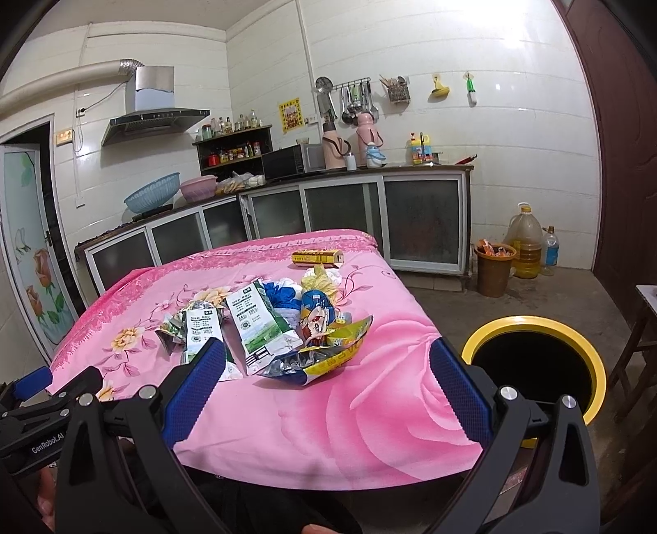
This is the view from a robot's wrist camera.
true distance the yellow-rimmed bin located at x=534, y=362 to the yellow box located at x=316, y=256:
546 mm.
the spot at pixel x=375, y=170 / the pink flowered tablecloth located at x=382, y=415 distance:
1379 mm.
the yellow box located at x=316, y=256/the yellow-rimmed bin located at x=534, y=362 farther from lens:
The yellow box.
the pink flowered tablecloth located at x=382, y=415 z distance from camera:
214 mm.
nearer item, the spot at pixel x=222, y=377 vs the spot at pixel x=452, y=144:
The spot at pixel x=222, y=377.
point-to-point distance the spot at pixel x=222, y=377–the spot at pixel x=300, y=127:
2321 mm.
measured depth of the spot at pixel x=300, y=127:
2101 mm.
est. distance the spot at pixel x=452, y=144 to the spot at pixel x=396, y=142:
439 mm.
